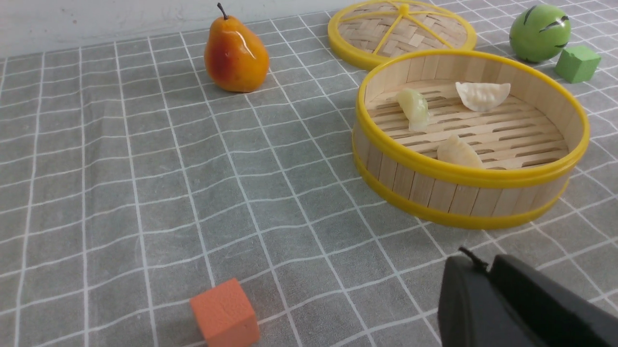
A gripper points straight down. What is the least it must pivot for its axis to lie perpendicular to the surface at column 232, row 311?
1 deg
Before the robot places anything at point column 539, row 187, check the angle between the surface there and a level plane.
89 deg
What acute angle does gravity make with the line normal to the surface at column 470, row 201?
86 deg
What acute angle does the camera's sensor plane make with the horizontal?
48 deg
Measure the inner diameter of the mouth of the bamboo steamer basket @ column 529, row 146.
20.5 centimeters
